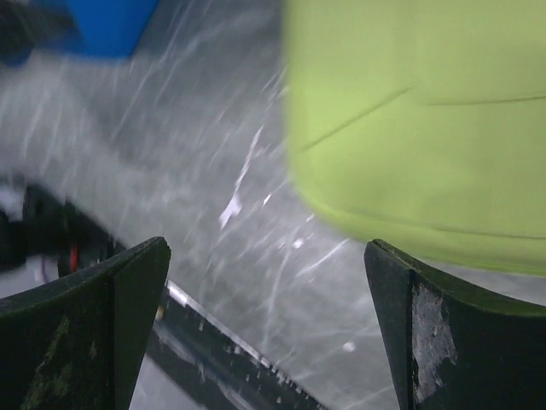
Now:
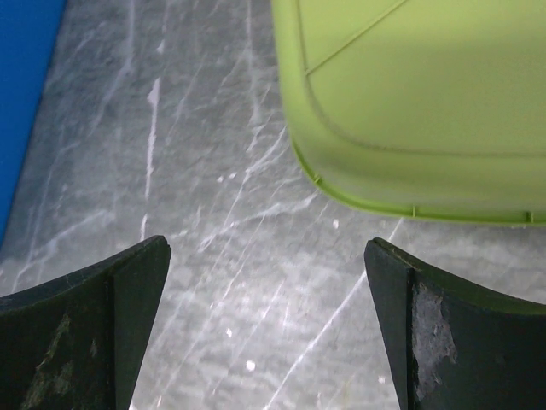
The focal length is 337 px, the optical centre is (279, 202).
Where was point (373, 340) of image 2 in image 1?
[509, 163]
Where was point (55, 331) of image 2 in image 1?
on the gripper
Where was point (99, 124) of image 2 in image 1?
out of view
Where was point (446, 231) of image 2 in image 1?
out of view
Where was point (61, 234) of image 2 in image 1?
[205, 34]
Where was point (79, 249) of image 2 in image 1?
[220, 50]
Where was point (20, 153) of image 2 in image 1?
out of view
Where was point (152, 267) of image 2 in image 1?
on the gripper
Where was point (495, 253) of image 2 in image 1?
out of view
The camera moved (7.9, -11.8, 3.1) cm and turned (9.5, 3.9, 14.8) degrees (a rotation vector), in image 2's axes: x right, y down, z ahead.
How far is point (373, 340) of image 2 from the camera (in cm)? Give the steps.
Match in image 1: (509, 163)
Lens distortion: small
Corrected for the turn = (509, 163) rotated by (-9.5, -3.9, -14.8) degrees = (464, 168)
Parallax in y = 168 - 340 = -172 px
Pixels from centre = 168 - 202 = -34 px
Depth = (focal length * move down - pixels from centre * move ahead) / parallax = (337 * (-11.8) - (-34) * 3.1) / (-172) = (-3976.6 - (-105.4)) / (-172) = -3871.2 / (-172) = 22.5 cm
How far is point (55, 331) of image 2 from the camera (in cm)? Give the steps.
Match in image 1: it moves with the camera, so can't triangulate
Estimated depth ~ 7.0 cm
